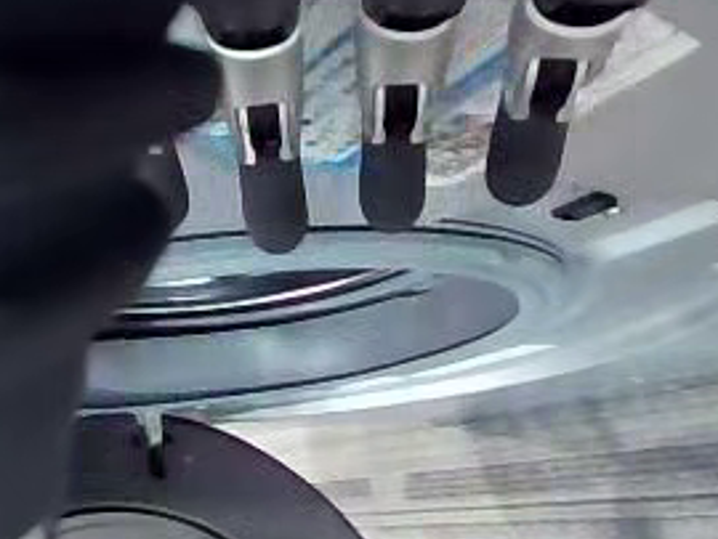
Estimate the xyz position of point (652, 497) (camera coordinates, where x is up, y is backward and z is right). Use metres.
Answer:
(-0.179, -0.674, 0.226)

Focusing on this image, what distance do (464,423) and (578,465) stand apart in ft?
0.40

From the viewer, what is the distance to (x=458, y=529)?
81.1 centimetres

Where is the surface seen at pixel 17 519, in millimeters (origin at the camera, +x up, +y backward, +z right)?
(-24, -77, -33)

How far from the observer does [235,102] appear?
12.9 cm

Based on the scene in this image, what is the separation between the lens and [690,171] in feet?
0.75

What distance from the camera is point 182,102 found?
7.0 centimetres

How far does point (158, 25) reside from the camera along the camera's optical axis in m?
0.07

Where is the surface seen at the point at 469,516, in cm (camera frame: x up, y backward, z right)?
(-23.7, -80.3, 10.4)

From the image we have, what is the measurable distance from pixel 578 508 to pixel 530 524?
0.05m

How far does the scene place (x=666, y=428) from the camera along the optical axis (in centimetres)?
66.8

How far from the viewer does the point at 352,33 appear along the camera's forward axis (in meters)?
0.15

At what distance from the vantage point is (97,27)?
60 millimetres

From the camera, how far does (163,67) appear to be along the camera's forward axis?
6.7cm
